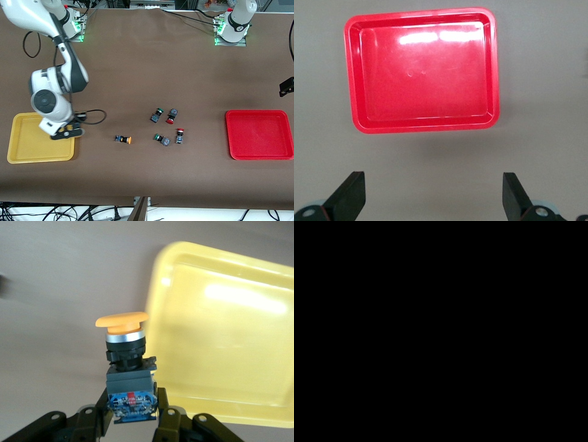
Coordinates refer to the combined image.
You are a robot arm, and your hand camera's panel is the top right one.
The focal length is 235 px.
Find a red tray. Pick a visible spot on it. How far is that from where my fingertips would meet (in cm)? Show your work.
Where the fingertips would meet: pixel (434, 177), depth ≈ 16.4 cm
Red tray: pixel (423, 70), depth ≈ 54.0 cm
Ahead = object depth - fingertip depth = 54.0 - 16.4 = 37.6 cm
Right of the fingertips ≈ -4.9 cm
Down from the fingertips ≈ -10.4 cm
Distance = √(ahead² + right² + down²) = √(37.6² + (-4.9)² + (-10.4)²) = 39.3 cm
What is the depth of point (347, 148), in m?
0.569
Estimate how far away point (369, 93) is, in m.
0.551
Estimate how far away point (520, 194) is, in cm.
12.1
